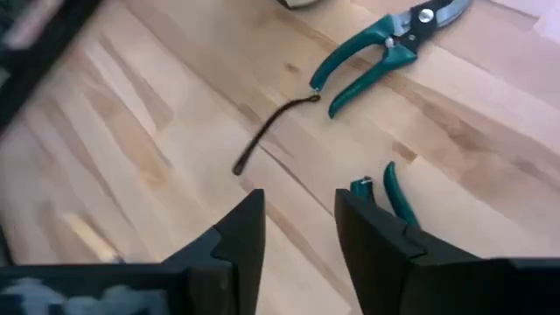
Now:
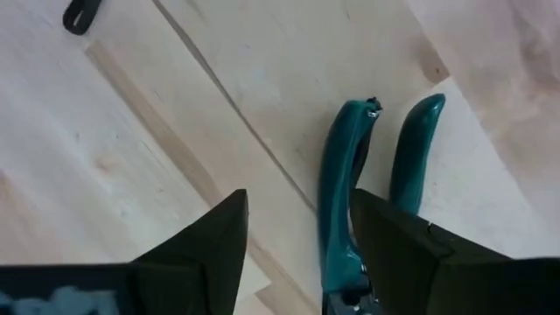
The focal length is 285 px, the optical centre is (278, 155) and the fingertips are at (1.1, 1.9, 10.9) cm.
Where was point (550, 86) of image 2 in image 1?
[475, 148]
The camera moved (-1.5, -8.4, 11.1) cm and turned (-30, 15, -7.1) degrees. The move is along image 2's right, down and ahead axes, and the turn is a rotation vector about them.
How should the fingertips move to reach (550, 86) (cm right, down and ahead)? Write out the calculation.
Same point in image 1: (475, 148)
Lens distortion: small
Corrected for the turn = (475, 148) rotated by (30, -15, 7.1) degrees = (405, 16)
Disparity in x = 405 - 550 = -145 px
Pixels from centre = 405 - 278 = 127 px
Depth = (focal length * move right - pixels from centre * move ahead) / disparity = (285 * (-1.5) - 127 * 11.1) / (-145) = (-427.5 - 1409.7) / (-145) = -1837.2 / (-145) = 12.7 cm
Right of the camera: about 12.3 cm
Down from the camera: about -3.1 cm
Offset = (right, down, depth) - fingertips = (12.3, -3.1, 12.7) - (1.1, 1.9, 10.9) = (11.2, -5.0, 1.8) cm
Between the fingers? no
